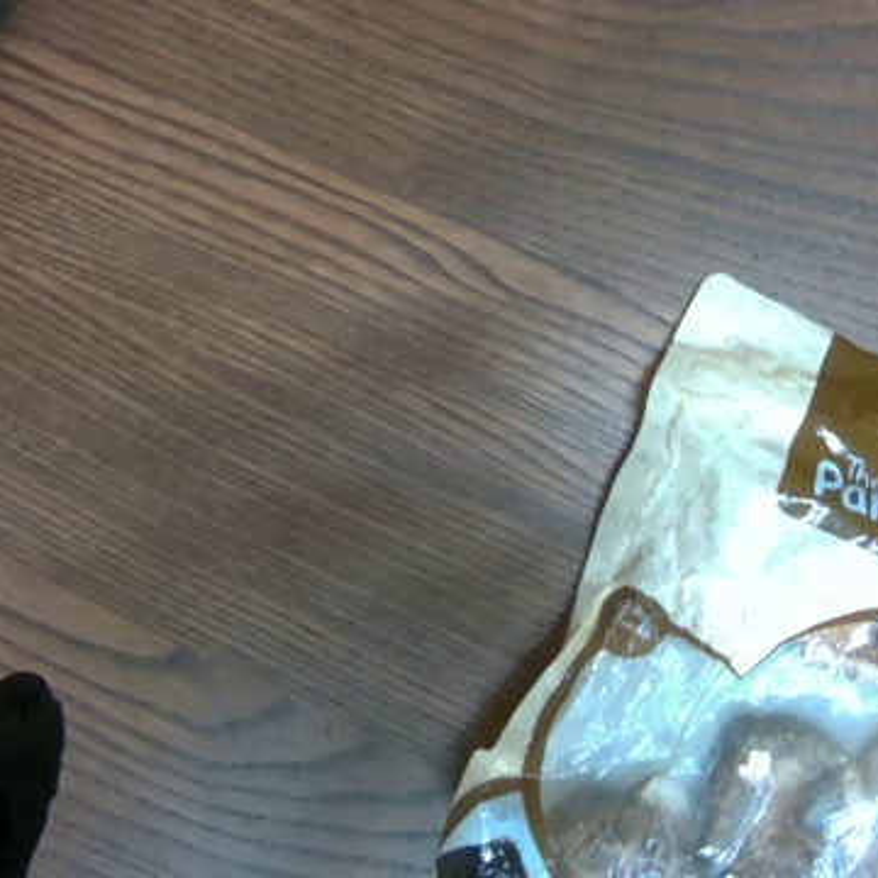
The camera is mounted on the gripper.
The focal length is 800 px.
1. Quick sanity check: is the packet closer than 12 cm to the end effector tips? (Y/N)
N
